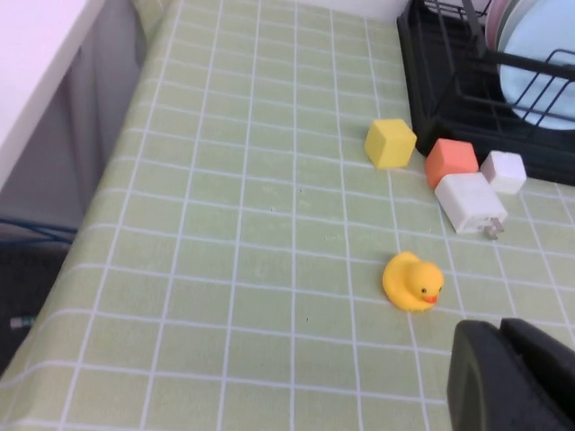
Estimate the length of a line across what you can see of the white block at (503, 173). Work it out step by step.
True span ≈ 4.1 cm
Edges: (501, 192), (506, 153)
Apparent span = sqrt((506 - 501)^2 + (192 - 153)^2) = 39 px
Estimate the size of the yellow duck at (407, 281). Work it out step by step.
True span ≈ 4.7 cm
Edges: (385, 270), (438, 296)
Apparent span = sqrt((438 - 385)^2 + (296 - 270)^2) = 59 px
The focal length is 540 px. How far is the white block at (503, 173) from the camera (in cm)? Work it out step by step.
Distance = focal length * true span / apparent span = 540 * 4.1 / 39 = 56.8 cm
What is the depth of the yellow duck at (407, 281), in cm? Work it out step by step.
Distance = focal length * true span / apparent span = 540 * 4.7 / 59 = 43.0 cm
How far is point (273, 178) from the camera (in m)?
0.508
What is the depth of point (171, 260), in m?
0.425
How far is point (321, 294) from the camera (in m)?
0.432
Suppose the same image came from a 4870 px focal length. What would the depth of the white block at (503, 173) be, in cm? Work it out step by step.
Distance = focal length * true span / apparent span = 4870 * 4.1 / 39 = 512.0 cm
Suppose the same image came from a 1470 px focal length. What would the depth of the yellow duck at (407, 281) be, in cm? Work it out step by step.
Distance = focal length * true span / apparent span = 1470 * 4.7 / 59 = 117.1 cm
